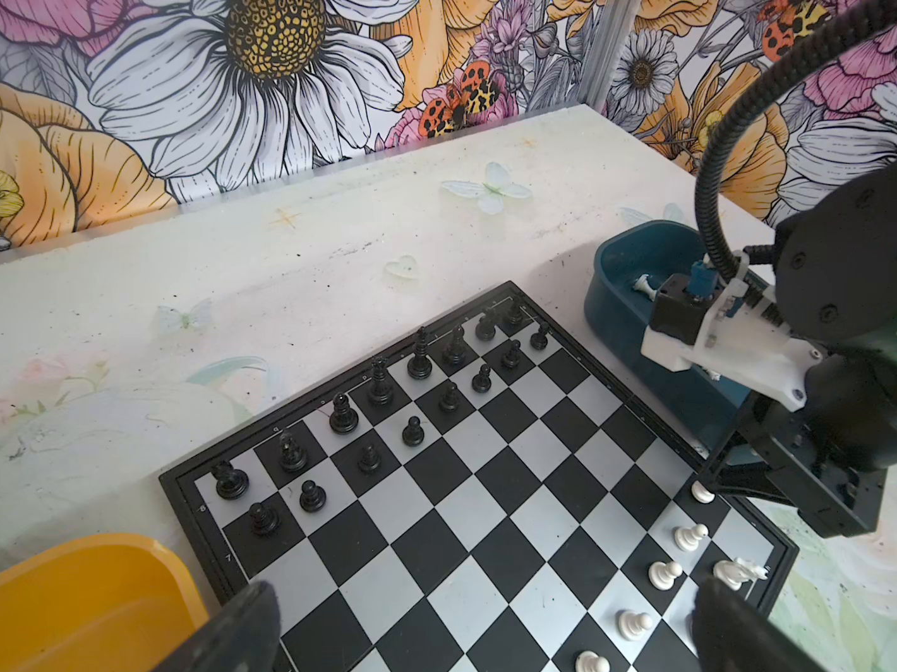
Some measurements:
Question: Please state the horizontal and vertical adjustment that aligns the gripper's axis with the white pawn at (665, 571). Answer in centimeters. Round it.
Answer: The in-plane displacement from the gripper axis to the white pawn at (665, 571) amounts to 12 cm to the right and 16 cm down.

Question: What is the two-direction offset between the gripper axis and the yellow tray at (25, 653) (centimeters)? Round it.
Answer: Shift 23 cm to the left and 13 cm down.

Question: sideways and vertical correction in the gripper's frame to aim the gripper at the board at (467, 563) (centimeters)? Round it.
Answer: The alignment correction needed for the board at (467, 563) in the gripper's own frame is 1 cm to the left and 14 cm down.

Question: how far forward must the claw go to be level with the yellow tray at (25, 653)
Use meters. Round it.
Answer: Around 0.07 m forward.

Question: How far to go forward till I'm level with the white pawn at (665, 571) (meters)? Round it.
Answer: Still 0.13 m.

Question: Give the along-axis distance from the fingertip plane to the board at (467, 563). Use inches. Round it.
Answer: Something like 5 in.

